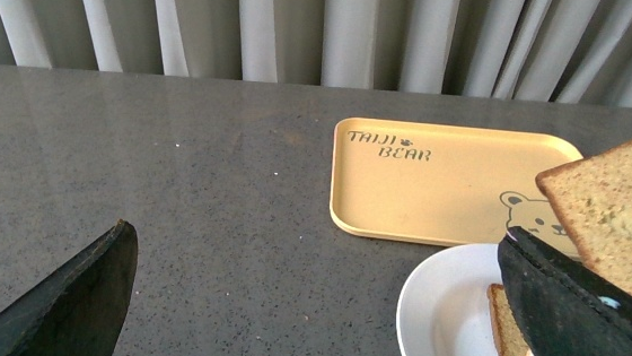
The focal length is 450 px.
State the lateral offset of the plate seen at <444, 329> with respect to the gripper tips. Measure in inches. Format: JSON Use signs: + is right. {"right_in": 4.9}
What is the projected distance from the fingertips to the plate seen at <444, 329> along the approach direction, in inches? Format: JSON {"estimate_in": 5.9}
